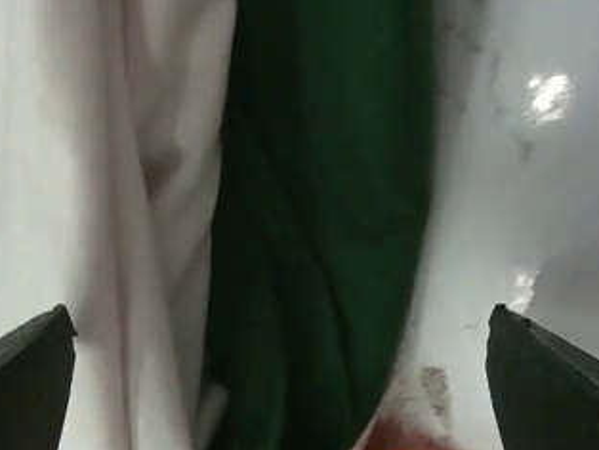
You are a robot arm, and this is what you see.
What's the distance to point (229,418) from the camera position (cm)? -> 18.6
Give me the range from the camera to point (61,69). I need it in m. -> 0.147
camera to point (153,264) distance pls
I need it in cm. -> 16.0
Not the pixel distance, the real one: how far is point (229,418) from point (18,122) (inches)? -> 3.4
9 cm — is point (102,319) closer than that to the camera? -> Nope
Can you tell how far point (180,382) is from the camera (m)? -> 0.168
